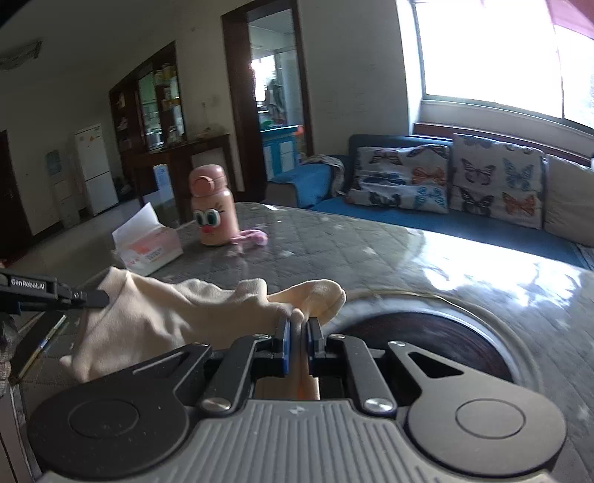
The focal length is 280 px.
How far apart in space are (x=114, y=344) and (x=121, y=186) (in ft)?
15.646

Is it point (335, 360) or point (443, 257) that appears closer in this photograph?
point (335, 360)

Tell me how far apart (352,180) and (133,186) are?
3.798 m

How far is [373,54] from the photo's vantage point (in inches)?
58.57

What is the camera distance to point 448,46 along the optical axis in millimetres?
1634

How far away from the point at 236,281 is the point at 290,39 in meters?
4.376

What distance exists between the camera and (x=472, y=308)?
0.966ft

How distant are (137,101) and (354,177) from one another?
390.9 centimetres

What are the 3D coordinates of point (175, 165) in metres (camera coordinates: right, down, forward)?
(-1.179, -0.901, 2.415)

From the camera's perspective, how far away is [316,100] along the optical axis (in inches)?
74.71

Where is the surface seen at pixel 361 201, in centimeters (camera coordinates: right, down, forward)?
(37.0, -32.3, 152.7)

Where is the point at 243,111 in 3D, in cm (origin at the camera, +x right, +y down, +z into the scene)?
(-51.8, -142.6, 239.3)

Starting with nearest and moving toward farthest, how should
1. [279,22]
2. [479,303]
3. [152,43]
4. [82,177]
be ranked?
[479,303] < [152,43] < [279,22] < [82,177]

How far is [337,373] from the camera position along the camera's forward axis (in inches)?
3.59

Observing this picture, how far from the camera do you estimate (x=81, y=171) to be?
313.3cm

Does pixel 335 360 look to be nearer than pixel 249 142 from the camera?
Yes

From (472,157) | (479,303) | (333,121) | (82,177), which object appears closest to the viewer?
(479,303)

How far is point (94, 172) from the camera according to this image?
3304mm

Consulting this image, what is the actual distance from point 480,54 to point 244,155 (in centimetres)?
250.3

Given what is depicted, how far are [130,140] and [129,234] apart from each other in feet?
14.763

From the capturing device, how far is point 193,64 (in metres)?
2.299

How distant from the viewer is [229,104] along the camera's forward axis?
233.4 cm

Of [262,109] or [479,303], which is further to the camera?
[262,109]
